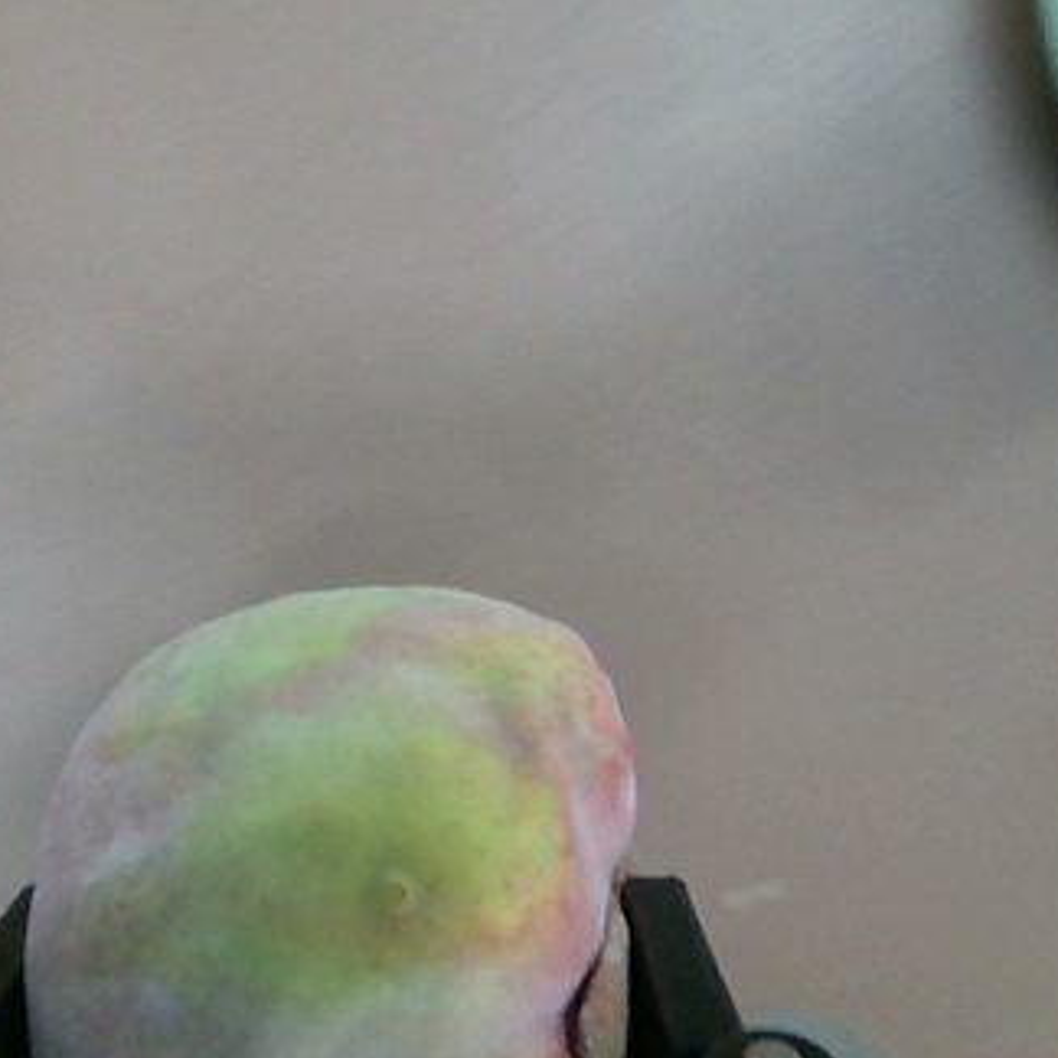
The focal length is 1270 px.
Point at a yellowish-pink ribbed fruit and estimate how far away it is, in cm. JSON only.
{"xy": [331, 932], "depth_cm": 11.3}
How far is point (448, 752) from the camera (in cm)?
12.1
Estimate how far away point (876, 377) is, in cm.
29.9
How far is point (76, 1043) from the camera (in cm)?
12.1
